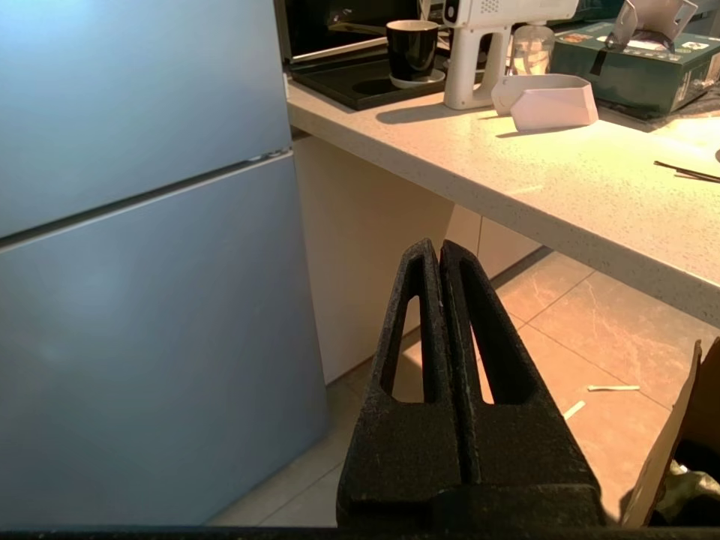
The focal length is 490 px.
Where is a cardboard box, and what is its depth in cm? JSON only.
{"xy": [646, 77], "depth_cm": 74.1}
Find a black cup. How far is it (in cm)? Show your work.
Pixel: (413, 34)
Opposite edges: (388, 50), (435, 50)
Apparent size = 435 − 388 = 47 px
True size ≈ 8.3 cm
Depth = focal length × true size ÷ apparent size = 490 × 8.3 ÷ 47 = 86.5 cm
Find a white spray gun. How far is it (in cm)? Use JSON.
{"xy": [473, 25], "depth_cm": 73.1}
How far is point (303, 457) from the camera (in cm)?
123.6
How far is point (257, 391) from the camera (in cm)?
100.9
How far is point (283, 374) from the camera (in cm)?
104.0
